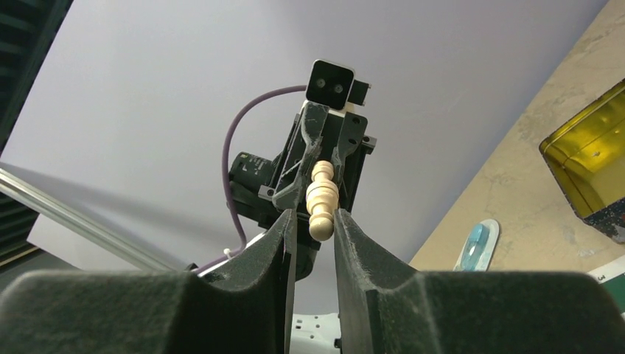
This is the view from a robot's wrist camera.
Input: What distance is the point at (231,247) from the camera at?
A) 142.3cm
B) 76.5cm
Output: B)
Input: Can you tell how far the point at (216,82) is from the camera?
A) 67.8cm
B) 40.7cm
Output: A)
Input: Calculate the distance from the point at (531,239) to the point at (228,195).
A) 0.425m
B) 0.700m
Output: A)
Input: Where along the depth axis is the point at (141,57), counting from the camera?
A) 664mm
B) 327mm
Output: A)
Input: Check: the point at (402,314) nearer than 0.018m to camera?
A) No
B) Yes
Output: A)
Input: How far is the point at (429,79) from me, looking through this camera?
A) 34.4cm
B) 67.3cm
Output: B)
